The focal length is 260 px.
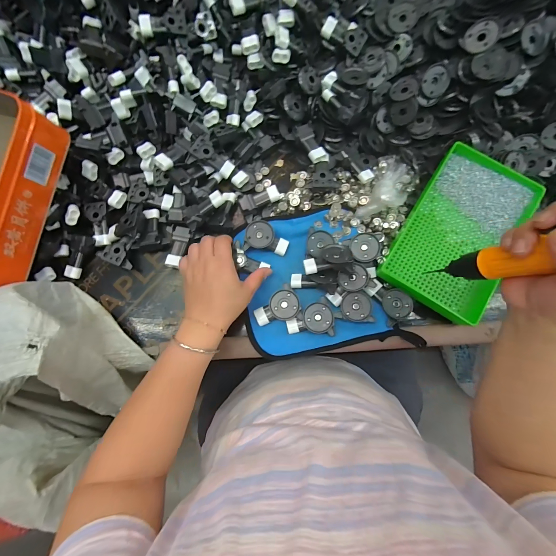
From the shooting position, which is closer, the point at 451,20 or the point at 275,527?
the point at 275,527

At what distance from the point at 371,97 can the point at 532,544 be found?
548 millimetres

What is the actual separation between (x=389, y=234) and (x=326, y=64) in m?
0.287

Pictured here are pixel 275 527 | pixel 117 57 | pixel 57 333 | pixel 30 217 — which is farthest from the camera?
pixel 117 57

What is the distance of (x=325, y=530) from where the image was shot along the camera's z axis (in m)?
0.195

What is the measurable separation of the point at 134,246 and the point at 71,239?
9.0 centimetres

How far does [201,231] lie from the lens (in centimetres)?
41.1

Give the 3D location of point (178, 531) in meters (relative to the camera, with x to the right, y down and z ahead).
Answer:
(-0.084, 0.214, 0.221)

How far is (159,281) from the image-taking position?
1.326 ft

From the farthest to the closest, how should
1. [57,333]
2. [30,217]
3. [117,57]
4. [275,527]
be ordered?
[117,57]
[30,217]
[57,333]
[275,527]

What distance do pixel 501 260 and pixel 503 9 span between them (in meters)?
0.402

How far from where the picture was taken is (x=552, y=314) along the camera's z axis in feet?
0.699

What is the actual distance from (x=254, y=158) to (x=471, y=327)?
0.423 metres

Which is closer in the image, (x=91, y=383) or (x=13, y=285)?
(x=13, y=285)

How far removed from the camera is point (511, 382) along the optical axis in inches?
10.55

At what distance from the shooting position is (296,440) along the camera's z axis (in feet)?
0.916

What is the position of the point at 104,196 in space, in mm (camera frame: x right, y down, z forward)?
(-271, -126, 407)

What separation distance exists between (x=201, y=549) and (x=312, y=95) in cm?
54.6

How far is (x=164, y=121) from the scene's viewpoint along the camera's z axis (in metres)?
0.410

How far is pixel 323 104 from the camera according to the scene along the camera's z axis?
1.350 ft

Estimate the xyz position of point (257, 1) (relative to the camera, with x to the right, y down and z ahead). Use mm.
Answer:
(-29, -397, 375)

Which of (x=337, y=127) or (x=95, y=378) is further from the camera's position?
(x=337, y=127)

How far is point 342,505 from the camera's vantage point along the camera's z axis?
21.2cm
